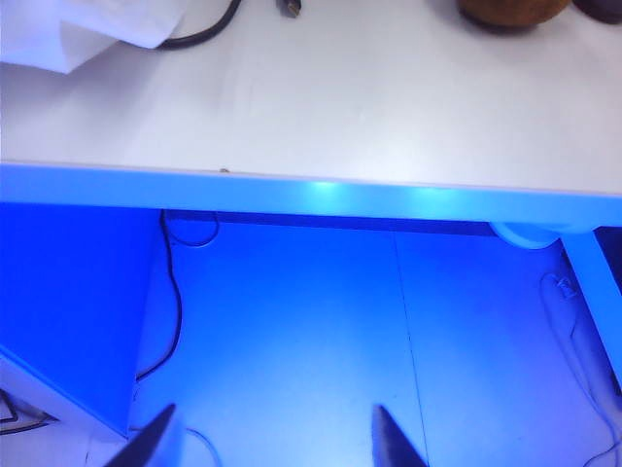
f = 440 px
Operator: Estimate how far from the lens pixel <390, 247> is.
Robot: The depth of pixel <390, 247> is 1079 millimeters.
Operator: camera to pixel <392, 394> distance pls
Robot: The z-distance from the camera to pixel <392, 394> is 889 millimeters.
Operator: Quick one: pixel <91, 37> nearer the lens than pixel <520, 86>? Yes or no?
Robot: yes
